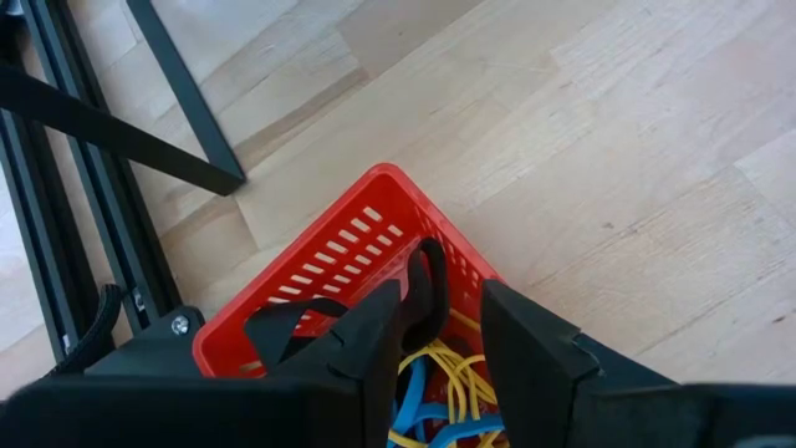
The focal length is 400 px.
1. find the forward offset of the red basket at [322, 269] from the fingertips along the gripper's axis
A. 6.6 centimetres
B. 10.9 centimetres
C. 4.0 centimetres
A
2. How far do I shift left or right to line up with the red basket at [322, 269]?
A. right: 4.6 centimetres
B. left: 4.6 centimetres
B
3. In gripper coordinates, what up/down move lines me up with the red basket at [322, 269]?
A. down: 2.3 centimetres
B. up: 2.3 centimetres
A
